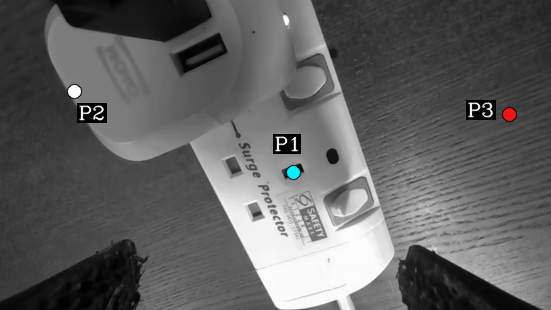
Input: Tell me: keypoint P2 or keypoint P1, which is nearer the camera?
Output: keypoint P2
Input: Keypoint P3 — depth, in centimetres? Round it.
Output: 13 cm
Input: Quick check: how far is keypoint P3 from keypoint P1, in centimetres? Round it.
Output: 11 cm
